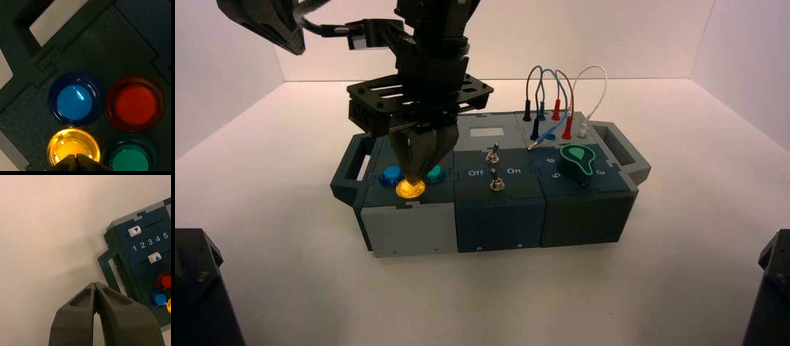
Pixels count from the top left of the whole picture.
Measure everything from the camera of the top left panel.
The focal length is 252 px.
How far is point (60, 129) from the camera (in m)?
0.155
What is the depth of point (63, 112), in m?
0.144
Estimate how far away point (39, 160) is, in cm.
16.3
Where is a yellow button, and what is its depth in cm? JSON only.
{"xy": [73, 145], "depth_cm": 15.0}
